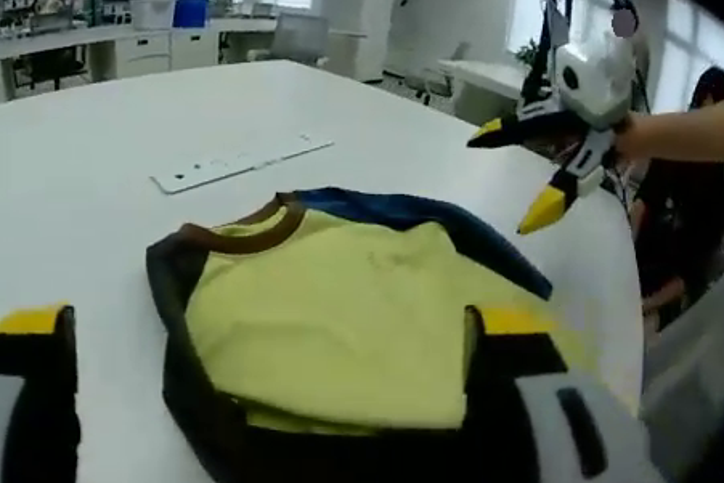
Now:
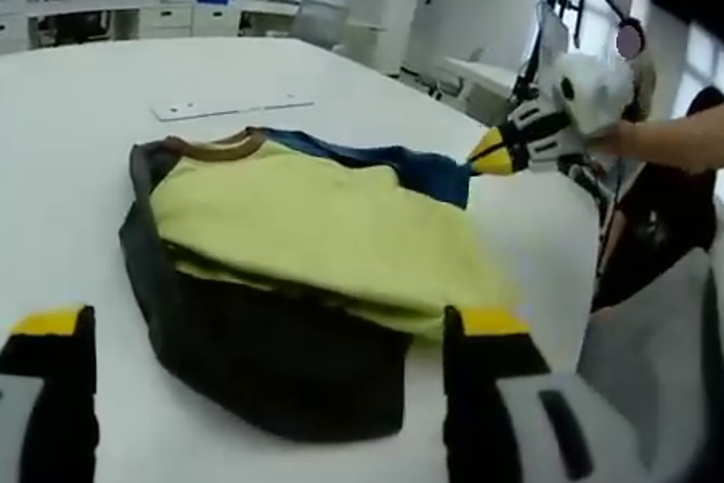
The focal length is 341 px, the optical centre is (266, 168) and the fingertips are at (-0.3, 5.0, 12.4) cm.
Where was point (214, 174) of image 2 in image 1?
[255, 271]
